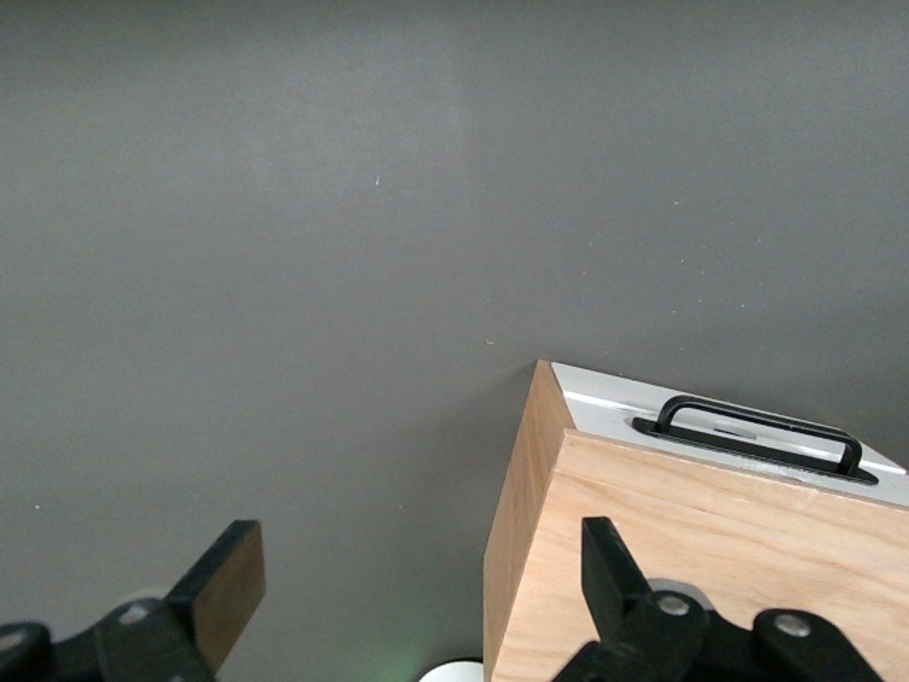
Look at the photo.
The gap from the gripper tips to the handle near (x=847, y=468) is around 437 millimetres.
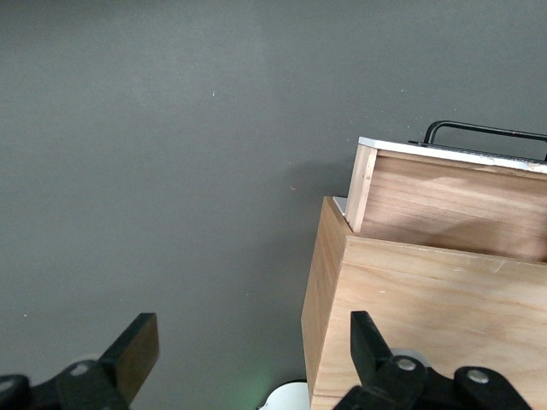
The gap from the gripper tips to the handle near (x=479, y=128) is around 384 millimetres.
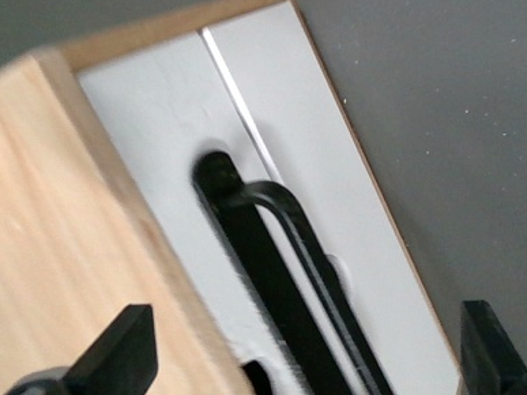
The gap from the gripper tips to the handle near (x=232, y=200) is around 91 millimetres.
